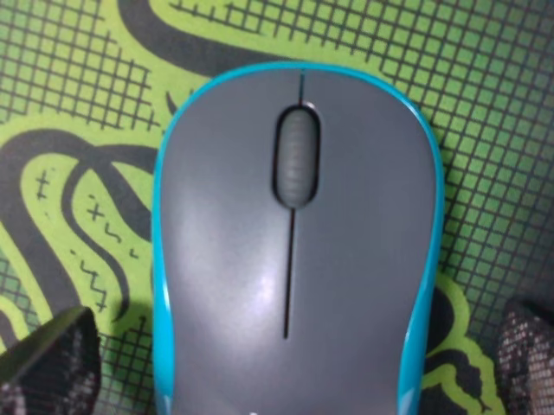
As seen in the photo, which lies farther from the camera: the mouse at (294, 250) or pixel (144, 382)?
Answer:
pixel (144, 382)
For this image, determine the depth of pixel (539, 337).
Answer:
~0.102 m
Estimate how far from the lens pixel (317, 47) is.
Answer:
~0.116 m
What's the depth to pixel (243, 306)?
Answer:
~0.099 m
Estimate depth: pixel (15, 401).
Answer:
~0.086 m
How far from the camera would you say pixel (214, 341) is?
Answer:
~0.100 m
